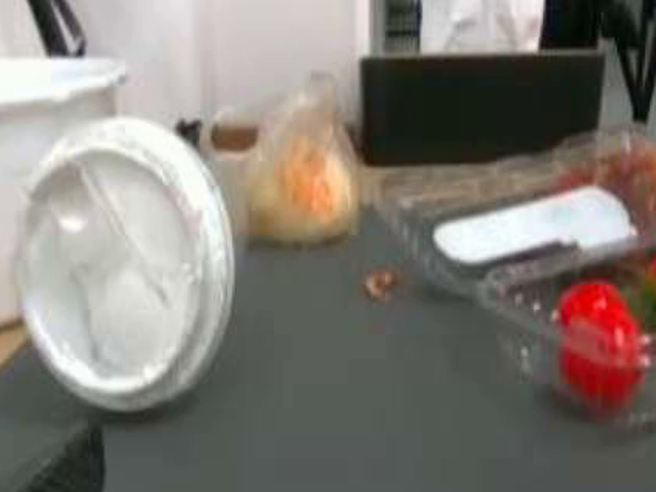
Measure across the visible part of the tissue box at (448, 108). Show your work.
Actual size ≈ 22.5 cm
Edge pixels: (363, 111), (599, 105)
Size in pixels = sqrt((599 - 363)^2 + (111 - 105)^2) = 236 px
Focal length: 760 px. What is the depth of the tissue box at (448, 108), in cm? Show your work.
Depth = focal length * actual size / size in pixels = 760 * 22.5 / 236 = 72.5 cm
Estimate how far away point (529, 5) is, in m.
0.740
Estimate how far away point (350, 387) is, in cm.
33.5
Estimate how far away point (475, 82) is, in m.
0.711
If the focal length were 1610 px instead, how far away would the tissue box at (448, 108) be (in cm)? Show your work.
Depth = focal length * actual size / size in pixels = 1610 * 22.5 / 236 = 153.5 cm
